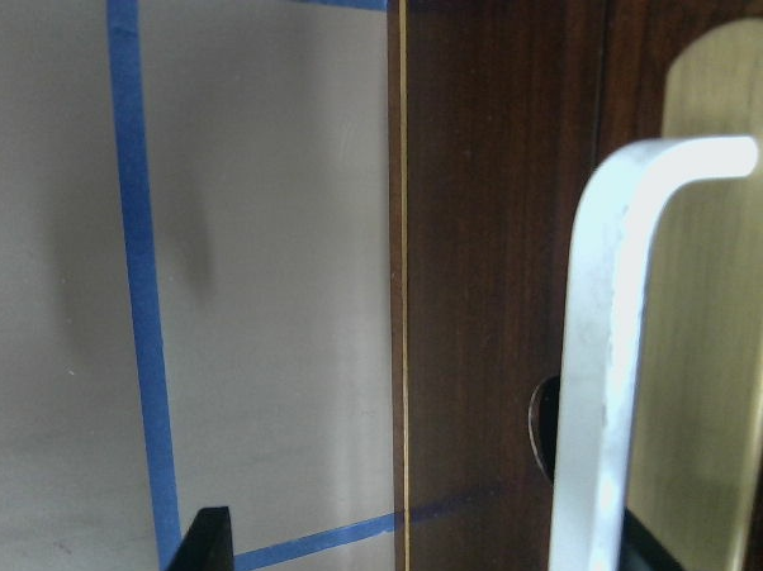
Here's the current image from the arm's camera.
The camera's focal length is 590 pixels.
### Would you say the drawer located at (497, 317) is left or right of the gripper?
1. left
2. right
2. right

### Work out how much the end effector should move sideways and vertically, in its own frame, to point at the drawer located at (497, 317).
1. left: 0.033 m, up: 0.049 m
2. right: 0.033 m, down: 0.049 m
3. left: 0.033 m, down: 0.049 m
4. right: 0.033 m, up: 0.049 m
4. right: 0.033 m, up: 0.049 m

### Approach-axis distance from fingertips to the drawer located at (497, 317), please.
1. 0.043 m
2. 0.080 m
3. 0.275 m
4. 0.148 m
1. 0.043 m

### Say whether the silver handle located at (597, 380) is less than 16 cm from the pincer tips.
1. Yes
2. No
1. Yes

